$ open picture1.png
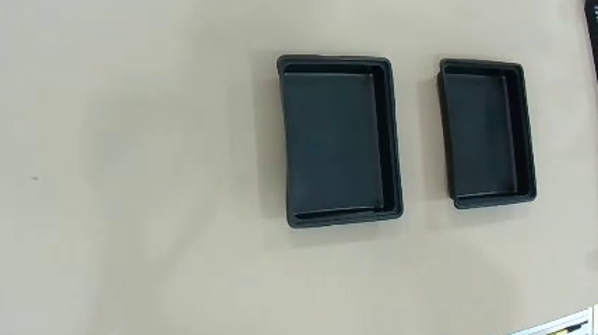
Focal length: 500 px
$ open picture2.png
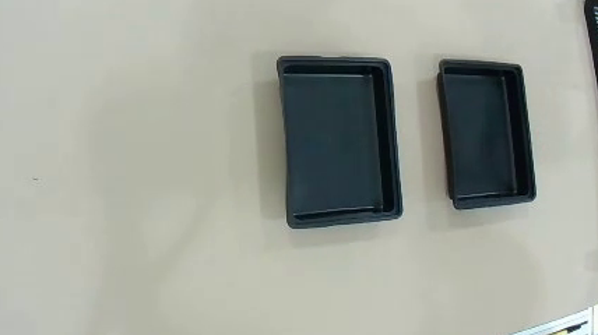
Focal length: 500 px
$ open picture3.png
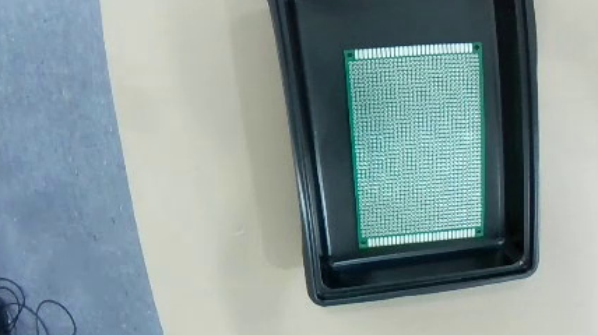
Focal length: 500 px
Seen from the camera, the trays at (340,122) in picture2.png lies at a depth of 0.589 m.
